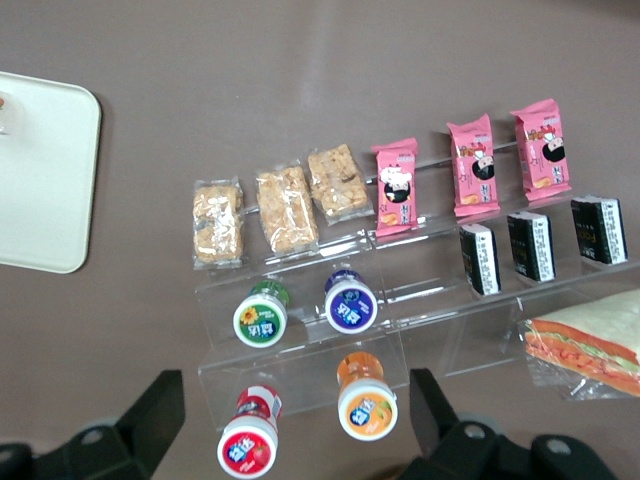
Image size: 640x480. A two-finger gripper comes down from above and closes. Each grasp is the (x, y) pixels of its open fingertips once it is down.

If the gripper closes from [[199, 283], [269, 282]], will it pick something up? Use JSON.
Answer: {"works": false, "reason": "slips"}

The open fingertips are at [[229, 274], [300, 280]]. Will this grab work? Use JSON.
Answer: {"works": false, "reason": "slips"}

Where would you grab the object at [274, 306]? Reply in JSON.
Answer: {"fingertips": [[232, 300], [294, 327]]}

